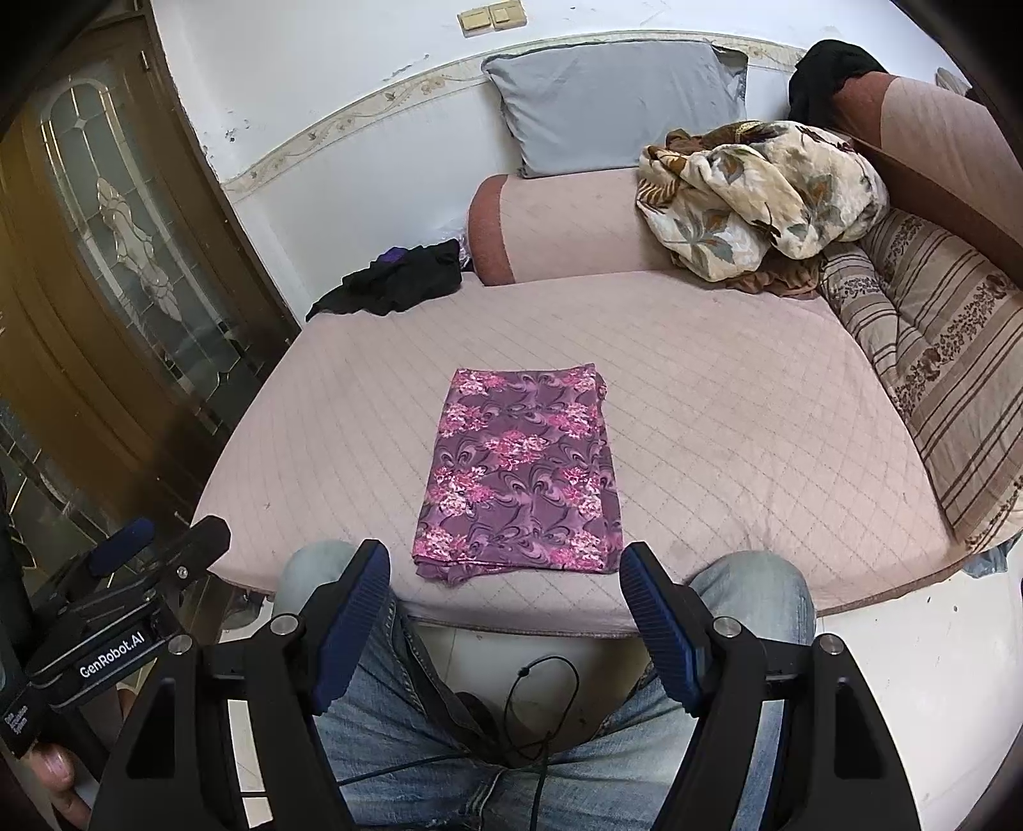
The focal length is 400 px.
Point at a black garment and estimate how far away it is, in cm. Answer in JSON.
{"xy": [428, 272], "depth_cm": 84.7}
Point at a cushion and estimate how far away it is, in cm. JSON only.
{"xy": [580, 108], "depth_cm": 66.6}
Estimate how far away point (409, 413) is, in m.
0.630
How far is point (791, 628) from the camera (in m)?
0.248
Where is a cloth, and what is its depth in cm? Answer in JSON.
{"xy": [520, 489], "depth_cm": 42.5}
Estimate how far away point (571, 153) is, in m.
0.748
